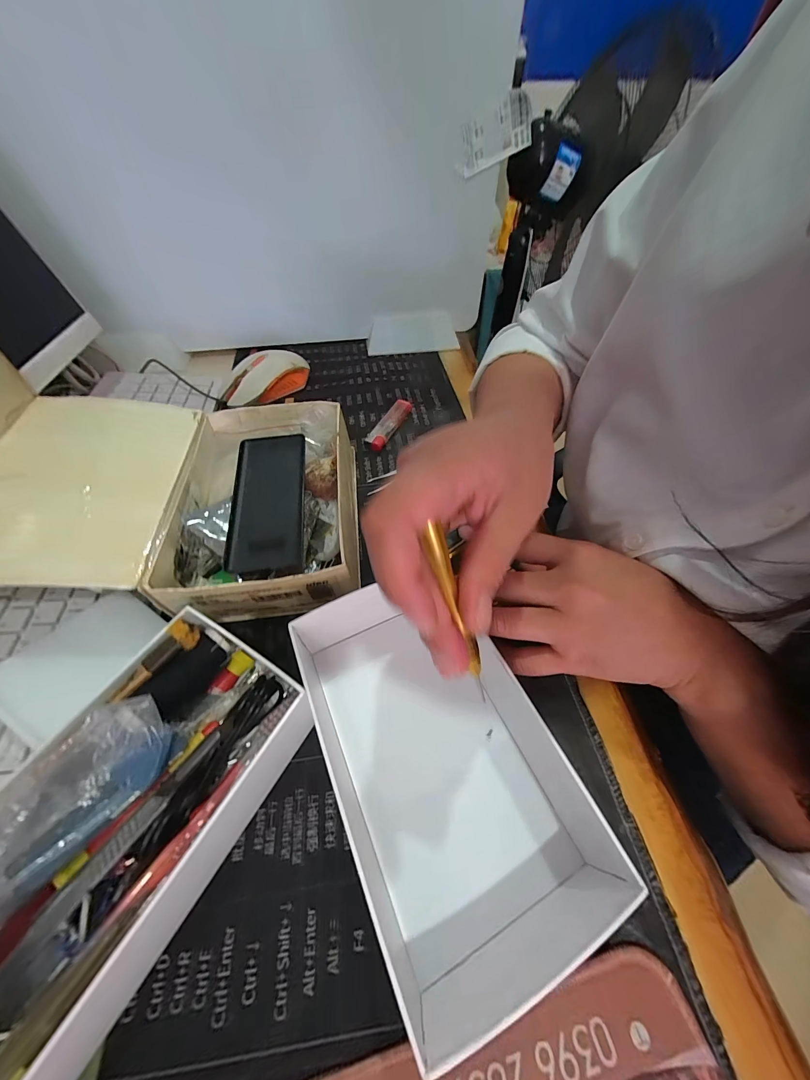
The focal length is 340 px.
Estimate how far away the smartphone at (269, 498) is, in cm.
26.9
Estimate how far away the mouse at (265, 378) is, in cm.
43.4
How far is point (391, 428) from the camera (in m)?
0.383
